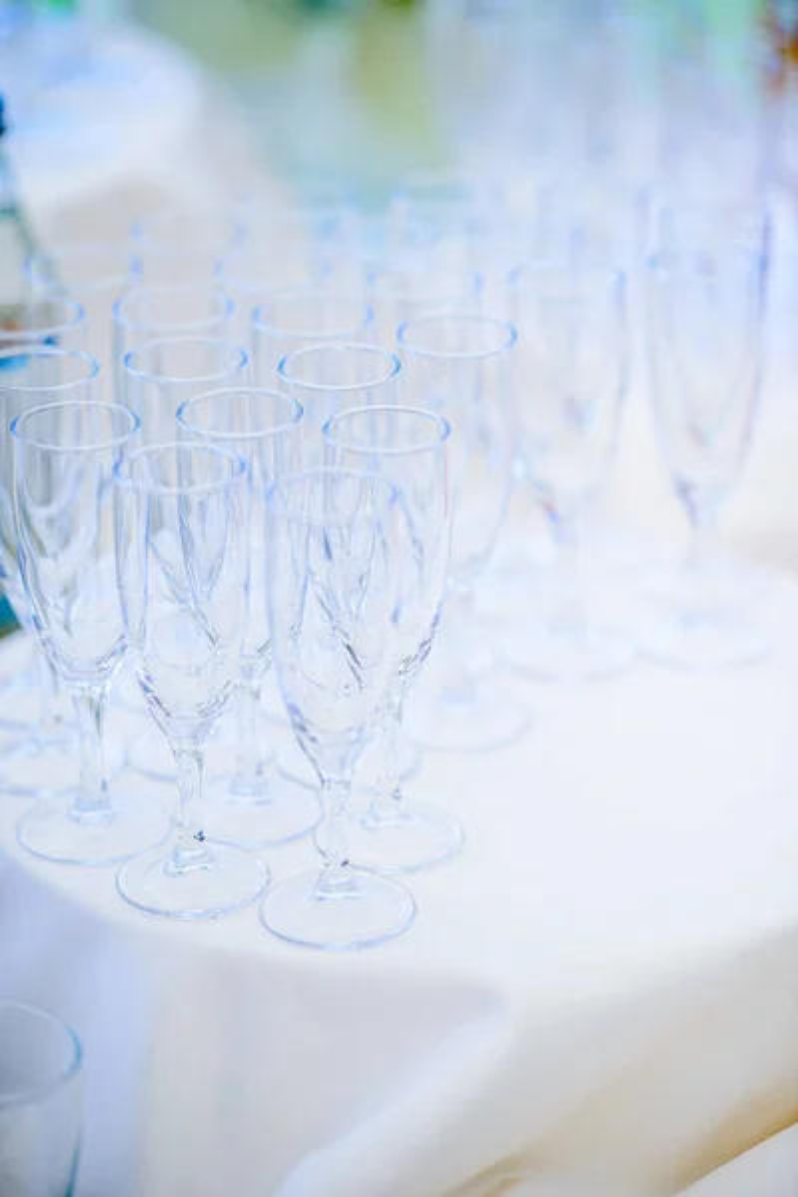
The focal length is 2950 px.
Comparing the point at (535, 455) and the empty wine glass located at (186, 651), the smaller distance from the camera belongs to the empty wine glass located at (186, 651).
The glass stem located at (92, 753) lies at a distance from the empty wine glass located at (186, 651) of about 12 centimetres.
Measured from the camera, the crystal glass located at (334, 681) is 107 centimetres away.
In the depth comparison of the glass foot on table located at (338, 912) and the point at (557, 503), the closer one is the glass foot on table located at (338, 912).
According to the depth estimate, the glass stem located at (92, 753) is 117 centimetres from the camera.
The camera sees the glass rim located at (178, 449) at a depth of 109 centimetres.
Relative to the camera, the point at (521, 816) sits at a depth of 118 centimetres.
